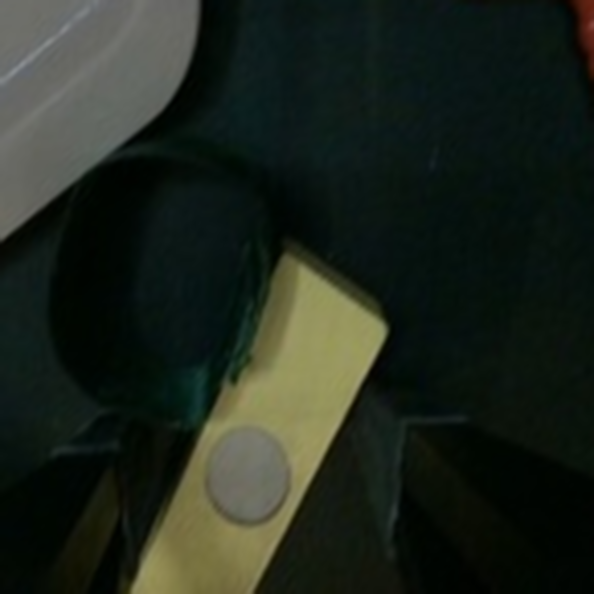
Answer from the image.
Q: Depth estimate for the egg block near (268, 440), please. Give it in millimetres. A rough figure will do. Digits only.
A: 140
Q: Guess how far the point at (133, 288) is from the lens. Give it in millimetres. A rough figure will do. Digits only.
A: 149
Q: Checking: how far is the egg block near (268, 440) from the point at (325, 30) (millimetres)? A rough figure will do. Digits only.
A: 66
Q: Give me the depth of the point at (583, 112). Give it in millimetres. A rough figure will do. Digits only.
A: 140
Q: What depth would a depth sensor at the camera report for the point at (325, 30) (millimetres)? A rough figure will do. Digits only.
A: 136
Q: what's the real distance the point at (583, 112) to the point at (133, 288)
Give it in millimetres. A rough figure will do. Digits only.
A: 101
